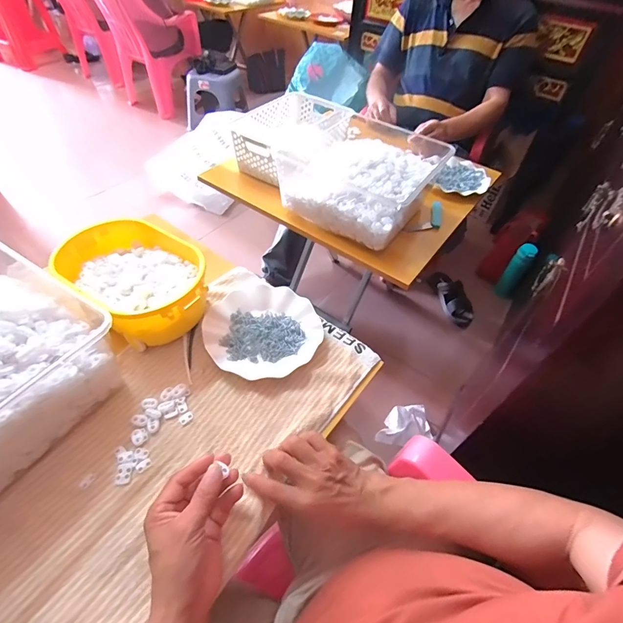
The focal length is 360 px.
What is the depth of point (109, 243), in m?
0.542
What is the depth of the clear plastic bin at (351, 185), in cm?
82.3
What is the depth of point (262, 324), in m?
0.584
